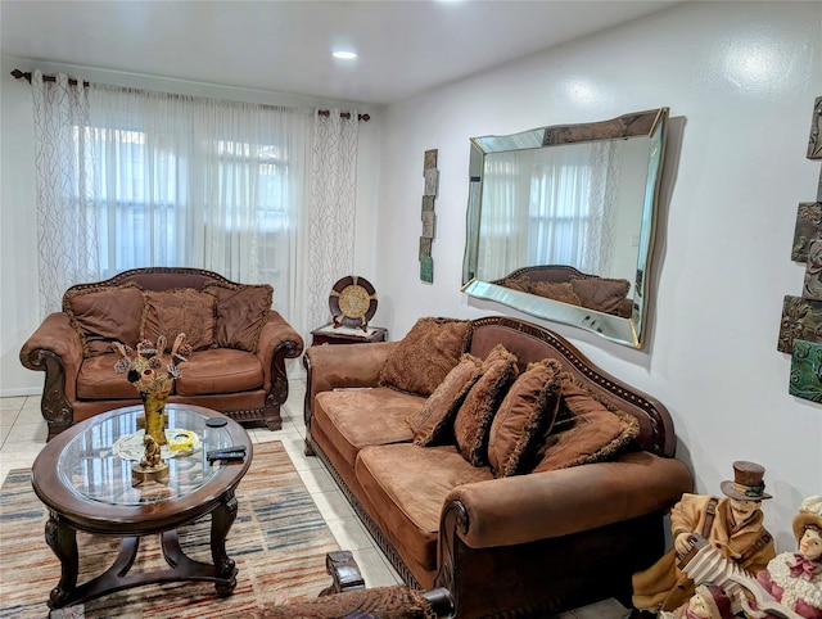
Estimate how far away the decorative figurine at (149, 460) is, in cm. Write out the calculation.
Endpoints: (149, 434), (149, 482)
Real span ≈ 18.5 cm
Span in pixels = 482 − 434 = 48 px
Focal length ≈ 590 px
Depth = focal length × real span ÷ span in pixels = 590 × 18.5 ÷ 48 = 227.4 cm
